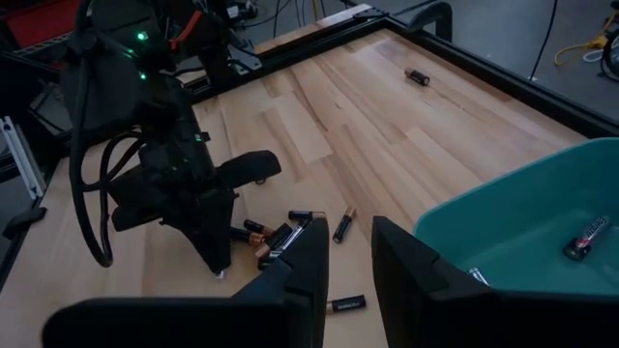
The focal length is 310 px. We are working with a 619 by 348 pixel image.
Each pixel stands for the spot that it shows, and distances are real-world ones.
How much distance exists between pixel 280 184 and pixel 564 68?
2.02m

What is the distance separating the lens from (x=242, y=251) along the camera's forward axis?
1.158 feet

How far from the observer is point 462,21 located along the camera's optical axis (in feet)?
7.81

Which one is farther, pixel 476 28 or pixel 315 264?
pixel 476 28

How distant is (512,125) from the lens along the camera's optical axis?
15.34 inches

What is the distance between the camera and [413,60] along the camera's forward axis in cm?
55.4

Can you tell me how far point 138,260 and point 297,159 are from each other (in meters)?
0.24

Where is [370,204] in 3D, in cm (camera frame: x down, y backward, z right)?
(3.3, -35.7, 6.6)

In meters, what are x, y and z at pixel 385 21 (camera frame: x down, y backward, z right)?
(-0.326, -0.665, 0.155)

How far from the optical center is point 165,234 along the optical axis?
0.40m

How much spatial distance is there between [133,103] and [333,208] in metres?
0.22

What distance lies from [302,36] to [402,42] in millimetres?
236

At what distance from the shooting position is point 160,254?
0.38 meters

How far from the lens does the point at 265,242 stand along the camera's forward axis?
1.115 ft

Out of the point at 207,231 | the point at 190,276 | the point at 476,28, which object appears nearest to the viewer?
the point at 207,231

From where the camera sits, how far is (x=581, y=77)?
1624mm

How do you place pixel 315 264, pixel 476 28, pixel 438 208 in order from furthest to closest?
pixel 476 28, pixel 438 208, pixel 315 264

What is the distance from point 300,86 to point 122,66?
1.245 ft

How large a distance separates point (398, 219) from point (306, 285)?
0.941 ft

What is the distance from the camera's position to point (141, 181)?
260 millimetres

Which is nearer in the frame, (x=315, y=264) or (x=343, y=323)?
(x=315, y=264)

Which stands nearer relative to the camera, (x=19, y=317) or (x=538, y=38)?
(x=19, y=317)

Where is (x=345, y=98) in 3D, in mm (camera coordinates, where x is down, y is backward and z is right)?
(-128, -522, 55)
